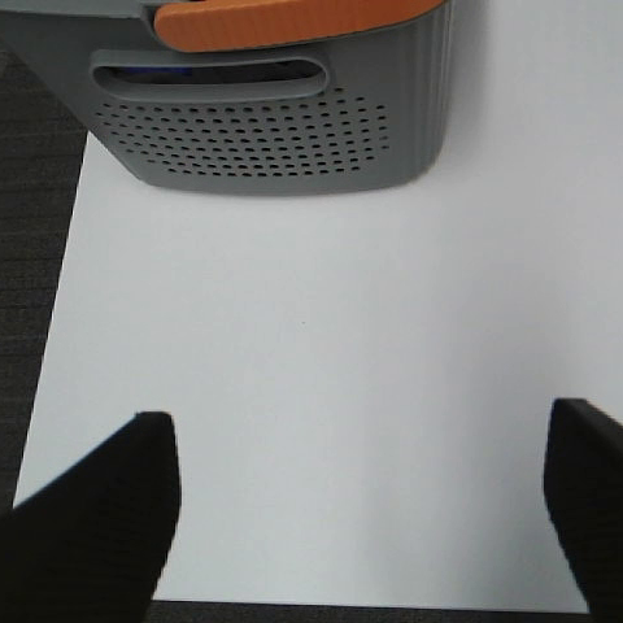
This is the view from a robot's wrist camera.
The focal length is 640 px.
Question: What is the projected distance from the fingertips to the perforated basket @ x=334, y=113 along the approach direction, in centimeters? Answer in JSON.
Answer: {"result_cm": 26.4}

Question: Say the move that gets the fingers lined up with the perforated basket @ x=334, y=113. (in centimeters) Answer in JSON. Use signs: + is left and down.
Answer: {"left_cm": 0.8, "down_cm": -3.4}

